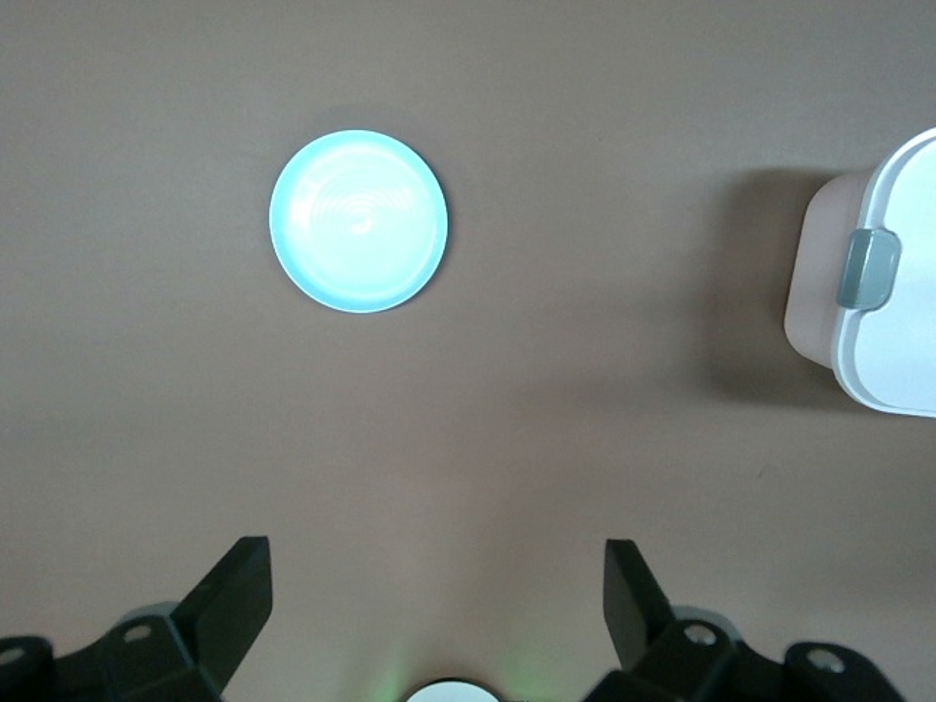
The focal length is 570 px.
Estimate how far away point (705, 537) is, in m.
0.679
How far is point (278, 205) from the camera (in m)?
0.586
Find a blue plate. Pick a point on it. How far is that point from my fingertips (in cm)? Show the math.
Where the fingertips would meet: at (437, 571), depth ≈ 16.4 cm
Blue plate: at (359, 218), depth ≈ 59.5 cm
Ahead = object depth - fingertip depth = 59.5 - 16.4 = 43.1 cm
Right of the fingertips ≈ -10.9 cm
Down from the fingertips ≈ -20.8 cm
Distance = sqrt(ahead^2 + right^2 + down^2) = sqrt(43.1^2 + (-10.9)^2 + (-20.8)^2) = 49.1 cm
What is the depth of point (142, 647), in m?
0.100
